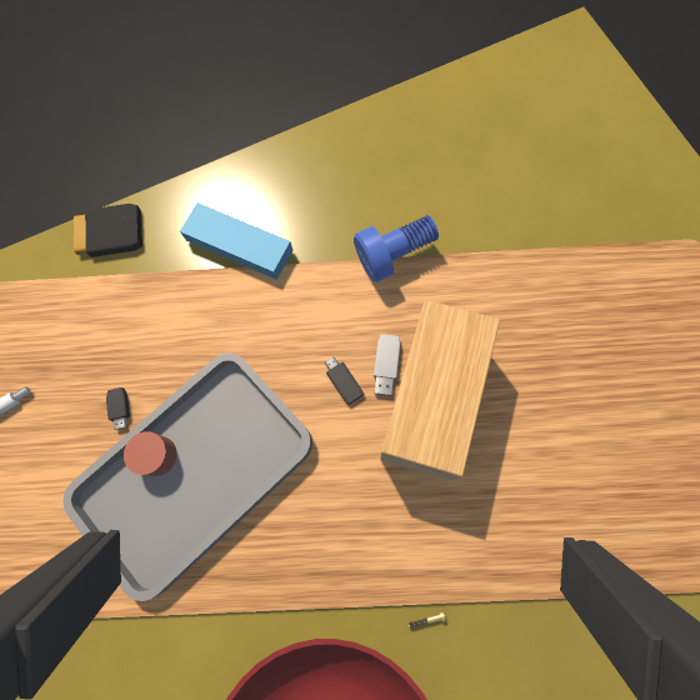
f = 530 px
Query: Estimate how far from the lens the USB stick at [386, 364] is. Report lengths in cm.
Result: 37.2 centimetres
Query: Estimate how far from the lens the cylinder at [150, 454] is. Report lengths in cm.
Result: 34.5 centimetres
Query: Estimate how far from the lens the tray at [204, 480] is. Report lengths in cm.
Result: 35.9 centimetres
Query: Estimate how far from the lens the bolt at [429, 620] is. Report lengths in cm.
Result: 33.0 centimetres
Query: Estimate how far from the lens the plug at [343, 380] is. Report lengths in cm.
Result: 37.1 centimetres
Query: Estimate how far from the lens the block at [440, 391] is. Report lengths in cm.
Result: 31.5 centimetres
